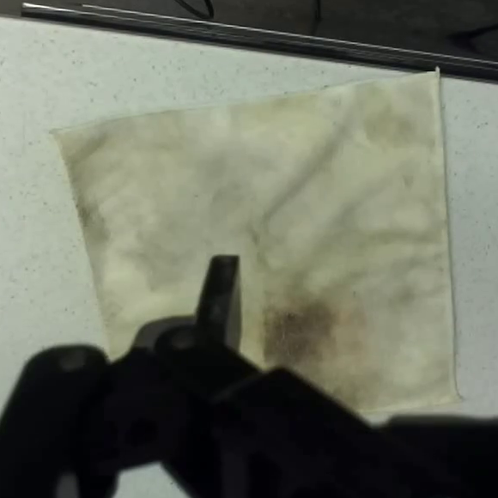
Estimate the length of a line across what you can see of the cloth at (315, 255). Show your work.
True span ≈ 28.8 cm
Edge pixels: (96, 287), (447, 236)
Span in the image = √((447 - 96)² + (287 - 236)²) = 355 px
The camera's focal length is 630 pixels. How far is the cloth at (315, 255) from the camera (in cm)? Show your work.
Distance from the camera = focal length × true span / span in the image = 630 × 28.8 / 355 = 51.1 cm
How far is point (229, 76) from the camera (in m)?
0.47
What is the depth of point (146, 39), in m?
0.46
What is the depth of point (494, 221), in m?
0.50
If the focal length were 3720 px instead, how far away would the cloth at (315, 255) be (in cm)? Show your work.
Distance from the camera = focal length × true span / span in the image = 3720 × 28.8 / 355 = 301.8 cm
